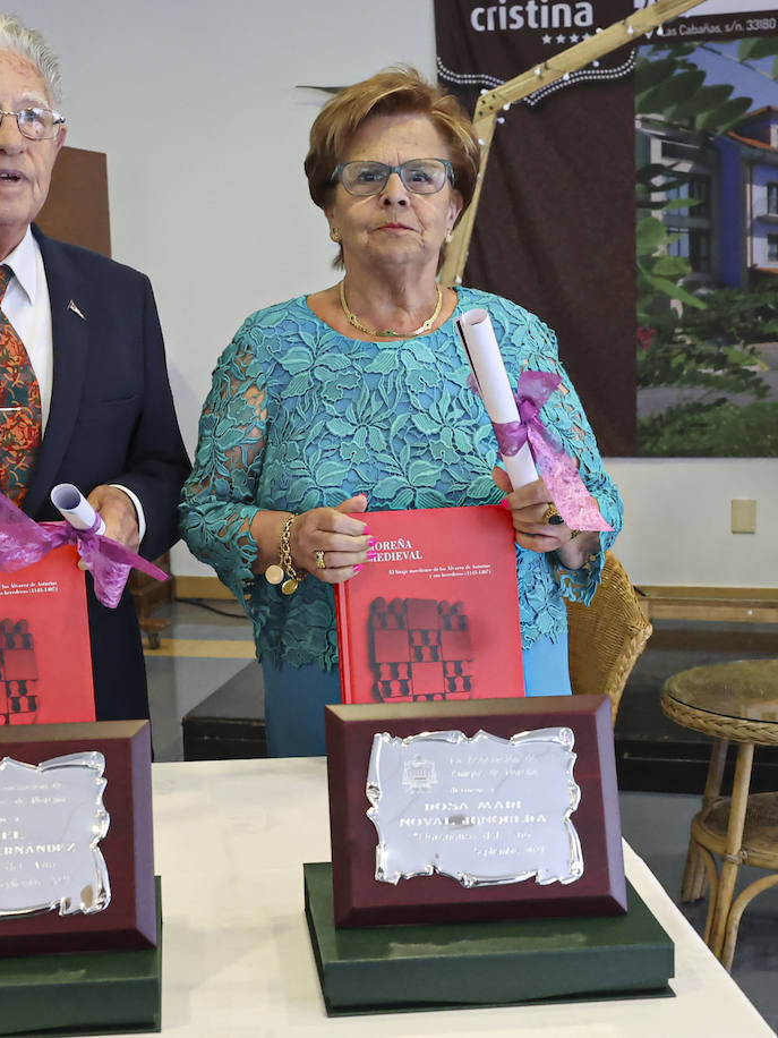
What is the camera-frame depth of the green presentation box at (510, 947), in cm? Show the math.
Edge pixels: (311, 942), (673, 942)
True size across the view ≈ 29.3 cm
Size in the image = 673 - 311 = 362 px
Focal length ≈ 1330 px
Depth = focal length * true size / size in the image = 1330 * 29.3 / 362 = 107.6 cm
